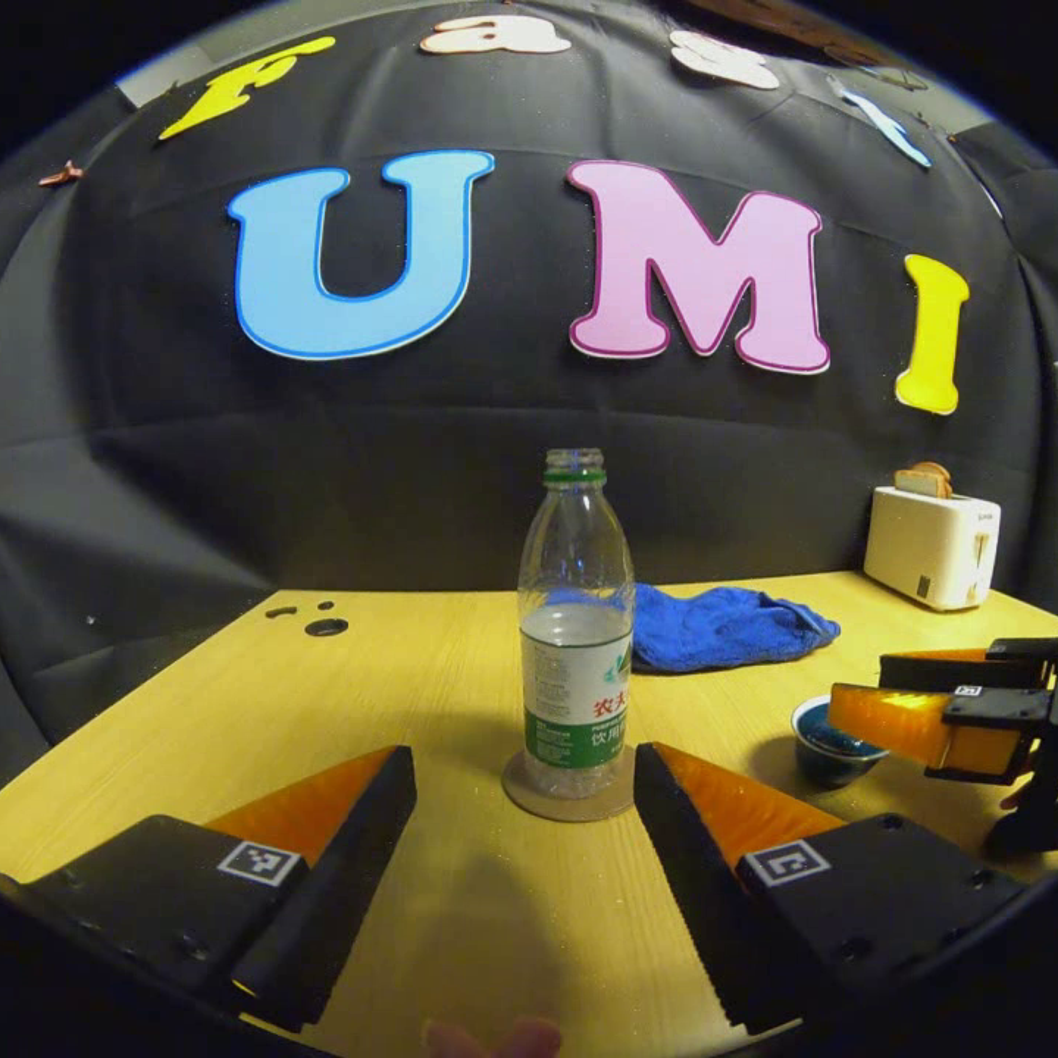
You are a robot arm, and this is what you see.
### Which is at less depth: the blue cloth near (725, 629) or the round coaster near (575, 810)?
The round coaster is closest.

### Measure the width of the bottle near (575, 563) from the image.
It's about 5.2cm across.

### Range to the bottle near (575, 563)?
Somewhere near 20.7cm.

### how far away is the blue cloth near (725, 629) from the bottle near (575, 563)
Roughly 29.7cm in a straight line.

